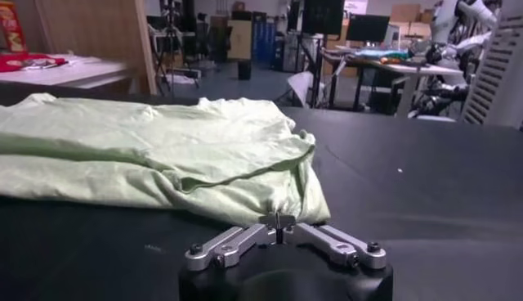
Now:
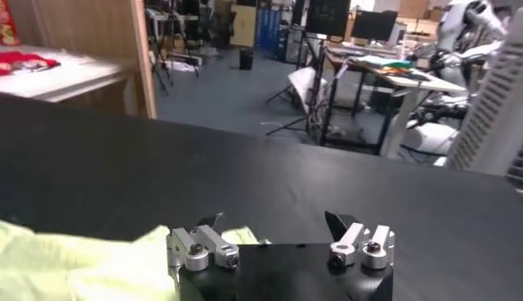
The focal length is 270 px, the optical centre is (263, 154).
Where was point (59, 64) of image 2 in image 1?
[67, 62]
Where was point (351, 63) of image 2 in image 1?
[349, 60]
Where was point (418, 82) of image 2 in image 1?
[417, 67]
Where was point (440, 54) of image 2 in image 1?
[436, 46]
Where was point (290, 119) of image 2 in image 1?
hidden
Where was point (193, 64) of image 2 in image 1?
[192, 76]
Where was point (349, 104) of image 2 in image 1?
[349, 105]
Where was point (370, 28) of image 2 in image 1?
[364, 30]
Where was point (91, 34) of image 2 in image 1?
[96, 40]
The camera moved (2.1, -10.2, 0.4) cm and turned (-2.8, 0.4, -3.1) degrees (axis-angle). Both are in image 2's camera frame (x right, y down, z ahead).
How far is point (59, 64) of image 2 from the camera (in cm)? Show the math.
Same point in image 1: (67, 62)
Lens distortion: small
With the camera's turn undone = (67, 62) rotated by (2.8, -0.4, 3.1) degrees = (66, 36)
Shift in y = 36 - 64 = -28 px
Pixels from centre = 36 - 154 = -118 px
Depth = (focal length · move down - pixels from centre · move ahead) / shift = (270 · (-10.2) - (-118) · 0.4) / (-28) = (-2754 - (-47.2)) / (-28) = -2706.8 / (-28) = 96.7 cm
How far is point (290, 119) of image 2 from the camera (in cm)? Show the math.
Same point in image 1: hidden, so can't triangulate
Estimated depth ≈ 298.3 cm
